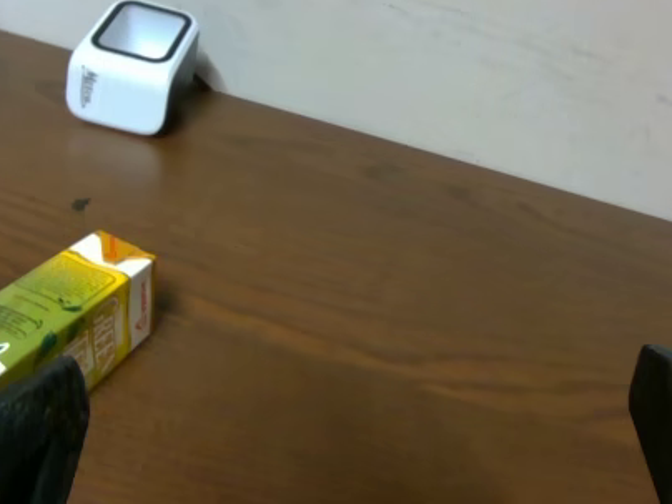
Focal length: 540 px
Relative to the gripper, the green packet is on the left.
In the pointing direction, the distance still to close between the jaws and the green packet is 0.116 m.
